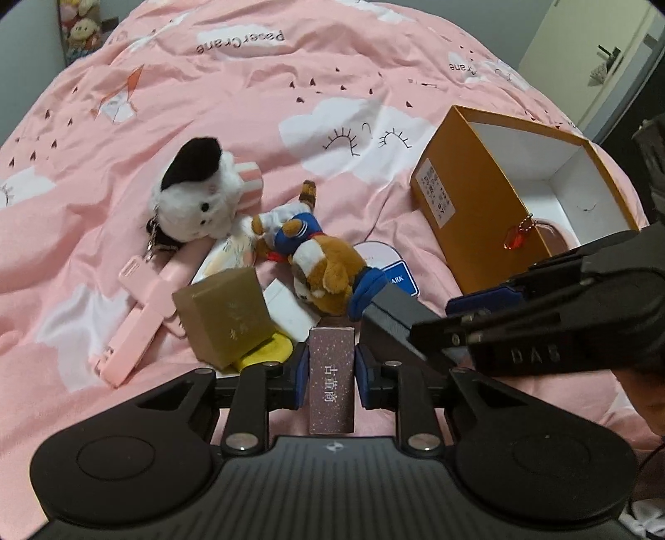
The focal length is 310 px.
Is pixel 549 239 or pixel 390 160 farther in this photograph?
pixel 390 160

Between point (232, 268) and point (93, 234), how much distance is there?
15.9 cm

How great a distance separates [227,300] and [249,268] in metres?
0.035

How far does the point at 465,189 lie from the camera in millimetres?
262

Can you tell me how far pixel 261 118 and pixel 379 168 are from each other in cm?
16.0

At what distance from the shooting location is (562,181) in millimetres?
396

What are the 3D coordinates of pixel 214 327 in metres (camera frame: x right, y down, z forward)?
(-0.085, 0.036, 0.209)

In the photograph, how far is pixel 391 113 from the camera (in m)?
0.430

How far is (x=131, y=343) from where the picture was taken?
19.4 centimetres

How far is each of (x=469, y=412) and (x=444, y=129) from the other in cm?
27.5

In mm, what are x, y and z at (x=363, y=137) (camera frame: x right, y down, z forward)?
(42, -194, 399)

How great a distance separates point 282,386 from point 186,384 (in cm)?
3.2

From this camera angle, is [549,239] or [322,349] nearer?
[322,349]

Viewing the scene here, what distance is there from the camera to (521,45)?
163.6 centimetres

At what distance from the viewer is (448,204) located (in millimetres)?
290

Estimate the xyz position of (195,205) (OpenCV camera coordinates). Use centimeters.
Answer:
(-10.9, -5.7, 22.4)

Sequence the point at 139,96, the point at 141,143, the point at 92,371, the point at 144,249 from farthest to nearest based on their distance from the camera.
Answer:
the point at 139,96
the point at 141,143
the point at 144,249
the point at 92,371

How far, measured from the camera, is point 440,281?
29.1 cm

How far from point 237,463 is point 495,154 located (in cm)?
40.1

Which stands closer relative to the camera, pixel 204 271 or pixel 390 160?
pixel 204 271

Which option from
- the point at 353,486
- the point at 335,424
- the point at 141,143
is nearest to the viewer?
the point at 353,486

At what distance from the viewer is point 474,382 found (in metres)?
0.084

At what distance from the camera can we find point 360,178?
35.1cm
